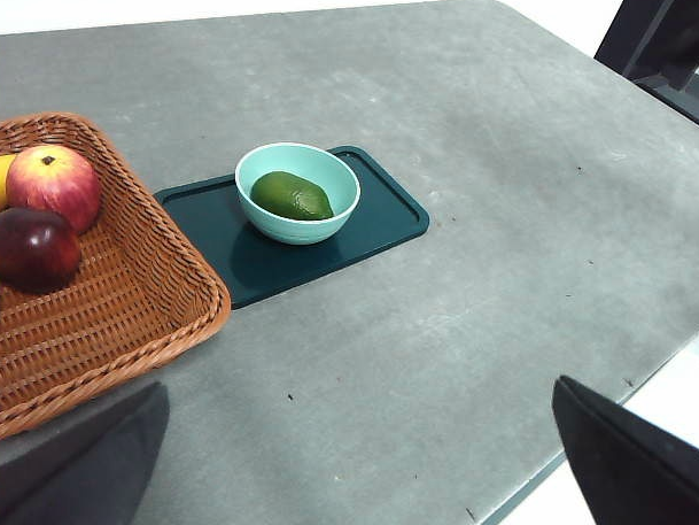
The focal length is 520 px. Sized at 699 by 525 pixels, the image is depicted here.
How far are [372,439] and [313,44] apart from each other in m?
0.66

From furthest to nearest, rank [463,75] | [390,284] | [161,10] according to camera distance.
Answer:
[463,75] → [161,10] → [390,284]

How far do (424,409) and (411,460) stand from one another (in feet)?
0.15

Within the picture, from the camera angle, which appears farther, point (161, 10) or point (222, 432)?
point (161, 10)

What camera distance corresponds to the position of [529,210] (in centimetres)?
64.8

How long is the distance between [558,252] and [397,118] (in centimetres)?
29.3

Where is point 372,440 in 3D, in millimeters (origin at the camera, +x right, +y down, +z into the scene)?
(18, 138, 402)

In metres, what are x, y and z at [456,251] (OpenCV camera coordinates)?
(0.118, -0.013, 0.572)

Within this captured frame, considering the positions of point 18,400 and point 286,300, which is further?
point 286,300

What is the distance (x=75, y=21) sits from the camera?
72.8 cm

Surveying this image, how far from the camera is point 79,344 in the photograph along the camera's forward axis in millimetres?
401

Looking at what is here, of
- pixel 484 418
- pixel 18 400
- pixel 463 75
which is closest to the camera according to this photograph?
pixel 18 400

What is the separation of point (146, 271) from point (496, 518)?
33.7 centimetres

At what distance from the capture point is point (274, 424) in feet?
1.30

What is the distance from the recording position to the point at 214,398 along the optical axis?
0.40m

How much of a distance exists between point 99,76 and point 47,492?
69.2 centimetres

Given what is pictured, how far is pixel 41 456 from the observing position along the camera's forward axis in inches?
3.50

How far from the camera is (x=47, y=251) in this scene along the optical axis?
0.39 m

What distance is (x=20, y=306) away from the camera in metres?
0.41

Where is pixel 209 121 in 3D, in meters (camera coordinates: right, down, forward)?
(-0.171, -0.173, 0.647)

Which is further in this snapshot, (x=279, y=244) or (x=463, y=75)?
(x=463, y=75)

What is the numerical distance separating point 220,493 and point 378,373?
154mm

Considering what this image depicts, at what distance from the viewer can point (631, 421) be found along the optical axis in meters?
0.10
